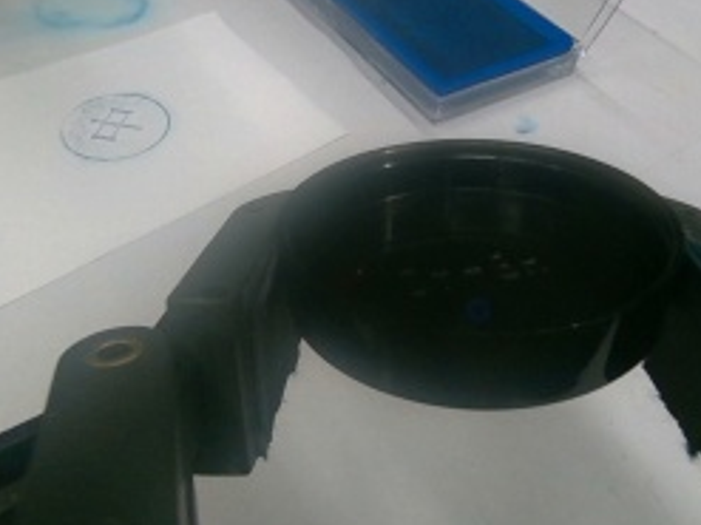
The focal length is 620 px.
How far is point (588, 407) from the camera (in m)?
0.183
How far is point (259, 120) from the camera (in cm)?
24.9
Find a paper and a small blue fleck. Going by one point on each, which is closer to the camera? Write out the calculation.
Paper: at (1, 205), depth ≈ 20.5 cm
Small blue fleck: at (89, 1), depth ≈ 29.0 cm
Depths: 20.5 < 29.0
Closer to the camera: paper
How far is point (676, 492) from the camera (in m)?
0.169
